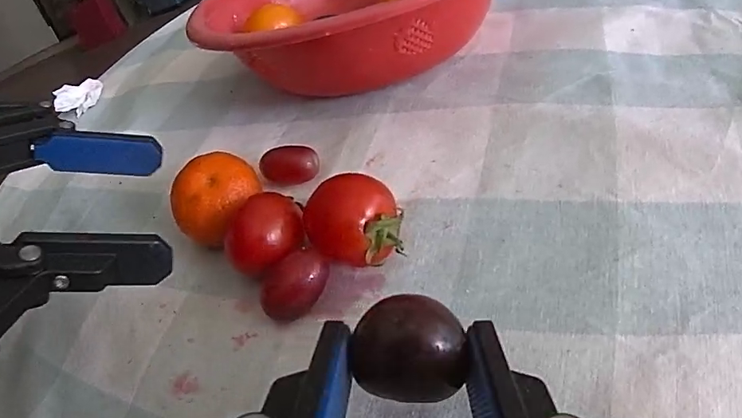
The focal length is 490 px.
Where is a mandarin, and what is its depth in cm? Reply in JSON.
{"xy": [213, 196], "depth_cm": 18.2}
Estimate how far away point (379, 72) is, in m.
0.227
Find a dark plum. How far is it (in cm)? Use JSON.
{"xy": [410, 360], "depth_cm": 10.9}
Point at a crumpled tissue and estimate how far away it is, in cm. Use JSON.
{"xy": [78, 95], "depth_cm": 35.0}
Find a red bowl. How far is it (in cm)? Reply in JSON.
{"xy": [341, 65], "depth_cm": 21.4}
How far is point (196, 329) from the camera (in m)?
0.173
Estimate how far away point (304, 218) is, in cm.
16.9
